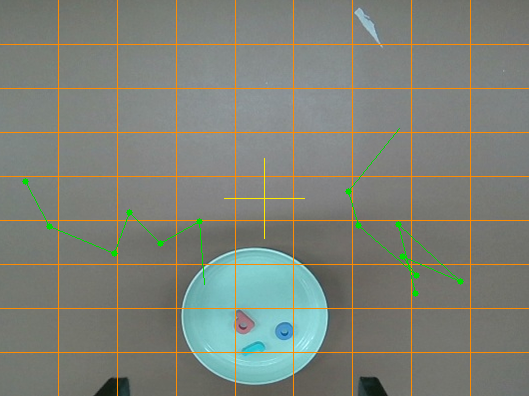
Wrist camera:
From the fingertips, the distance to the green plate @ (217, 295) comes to 380mm.
